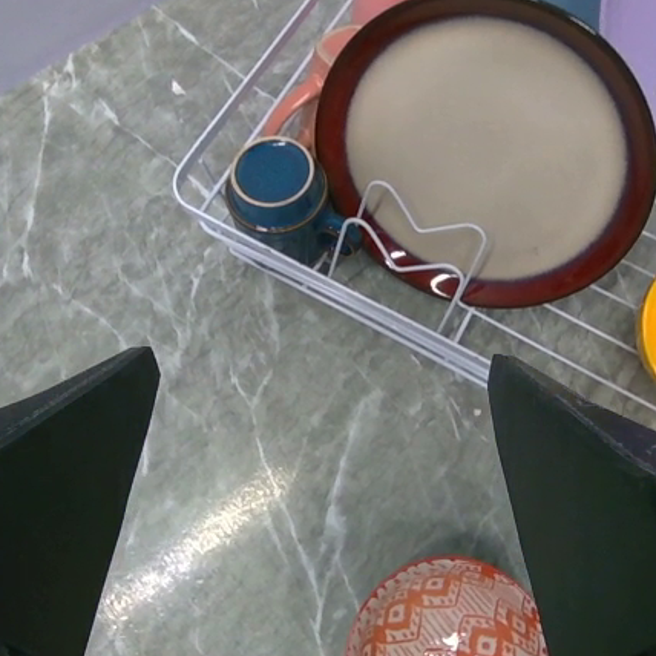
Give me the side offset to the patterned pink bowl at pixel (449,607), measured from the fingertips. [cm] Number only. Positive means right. 7.1
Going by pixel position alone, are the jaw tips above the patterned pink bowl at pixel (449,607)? yes
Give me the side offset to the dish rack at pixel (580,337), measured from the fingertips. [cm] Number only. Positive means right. 17.5
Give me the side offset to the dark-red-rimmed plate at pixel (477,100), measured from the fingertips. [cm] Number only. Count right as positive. 7.8
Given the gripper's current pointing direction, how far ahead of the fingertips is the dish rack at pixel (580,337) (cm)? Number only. 17.5
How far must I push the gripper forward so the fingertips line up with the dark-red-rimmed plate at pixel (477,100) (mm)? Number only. 218
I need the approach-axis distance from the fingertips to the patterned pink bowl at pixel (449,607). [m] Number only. 0.005
